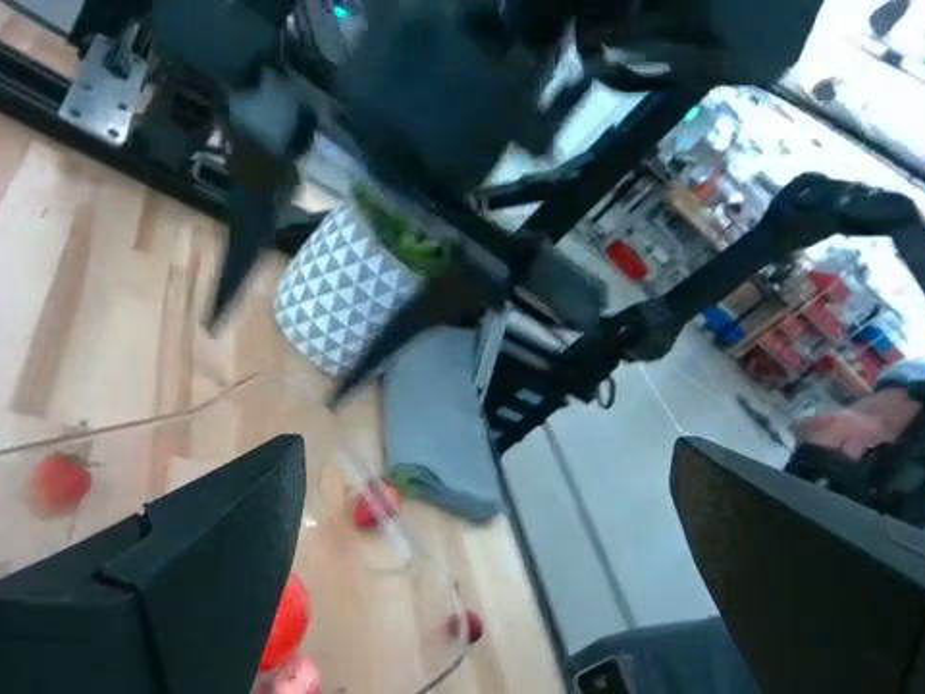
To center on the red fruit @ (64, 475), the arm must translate left.
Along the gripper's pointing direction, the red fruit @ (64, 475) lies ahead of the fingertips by 6.7 in.
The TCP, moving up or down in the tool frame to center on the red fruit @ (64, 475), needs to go 4.2 in down.
